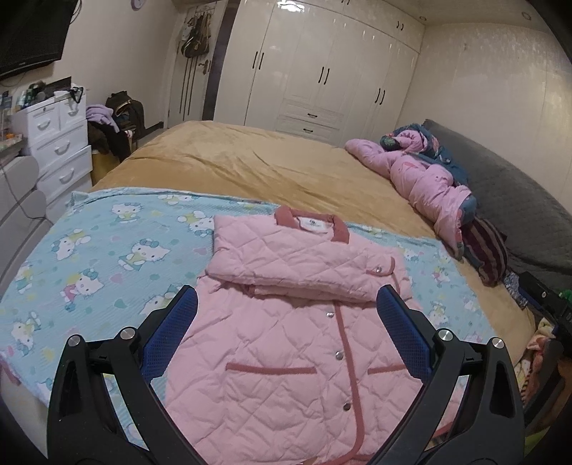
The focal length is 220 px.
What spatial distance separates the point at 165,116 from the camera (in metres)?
2.698

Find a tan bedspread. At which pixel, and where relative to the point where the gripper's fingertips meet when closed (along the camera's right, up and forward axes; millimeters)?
[268, 168], offset (-82, 317, 886)

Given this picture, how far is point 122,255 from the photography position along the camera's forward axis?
40.6 centimetres

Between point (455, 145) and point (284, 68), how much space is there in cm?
201.8

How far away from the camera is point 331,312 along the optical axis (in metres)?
0.428

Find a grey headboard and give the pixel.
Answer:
(518, 214)

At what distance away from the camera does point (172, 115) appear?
267.9 cm

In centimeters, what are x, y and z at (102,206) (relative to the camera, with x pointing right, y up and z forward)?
(-55.6, 6.5, 49.2)

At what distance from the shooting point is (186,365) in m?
0.254

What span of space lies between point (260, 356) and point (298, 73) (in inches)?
107.86

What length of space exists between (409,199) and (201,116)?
2.672 meters

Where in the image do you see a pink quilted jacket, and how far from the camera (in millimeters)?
(286, 357), 315 millimeters

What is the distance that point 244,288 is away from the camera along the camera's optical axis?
42.6cm

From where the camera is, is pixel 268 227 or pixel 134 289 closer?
pixel 134 289

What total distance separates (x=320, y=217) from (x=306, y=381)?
51.4 centimetres

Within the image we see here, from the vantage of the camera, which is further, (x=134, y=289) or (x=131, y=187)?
(x=131, y=187)

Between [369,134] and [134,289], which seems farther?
[369,134]

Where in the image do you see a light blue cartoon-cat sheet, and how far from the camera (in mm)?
(107,257), 382 mm

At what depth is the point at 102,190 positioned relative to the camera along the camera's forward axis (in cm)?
54.2

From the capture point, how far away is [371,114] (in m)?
2.501

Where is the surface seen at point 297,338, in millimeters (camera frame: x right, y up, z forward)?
(21, -195, 354)
